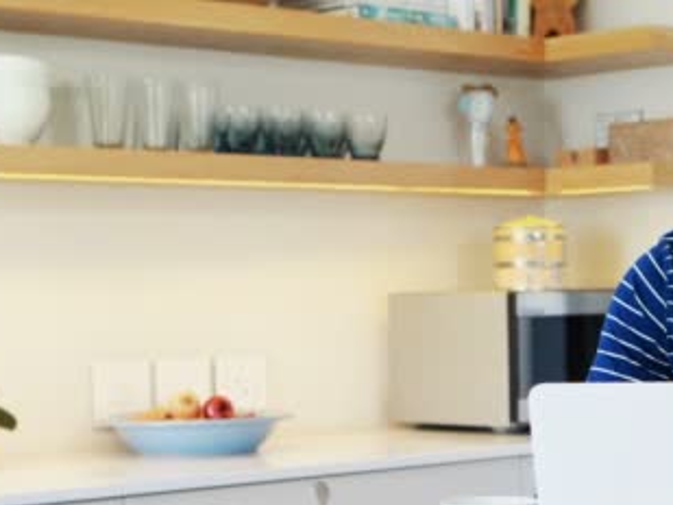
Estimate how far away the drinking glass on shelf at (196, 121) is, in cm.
383.6
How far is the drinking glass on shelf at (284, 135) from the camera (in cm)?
396.7
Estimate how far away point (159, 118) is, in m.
3.754
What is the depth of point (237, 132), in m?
3.891
